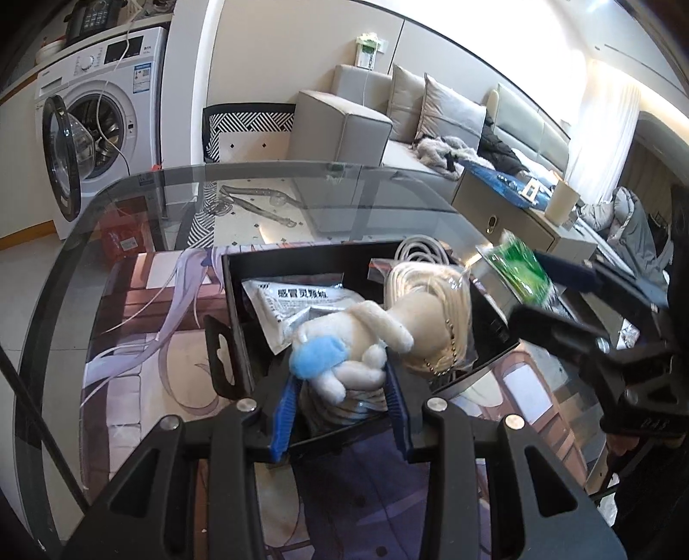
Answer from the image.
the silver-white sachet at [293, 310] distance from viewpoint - 14.4 centimeters
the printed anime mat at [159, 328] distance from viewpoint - 18.0 centimeters
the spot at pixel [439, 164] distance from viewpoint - 102.0 centimeters
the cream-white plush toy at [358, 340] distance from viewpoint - 11.6 centimeters
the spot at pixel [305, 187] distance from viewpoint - 46.5 centimeters
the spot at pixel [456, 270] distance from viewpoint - 18.1 centimeters
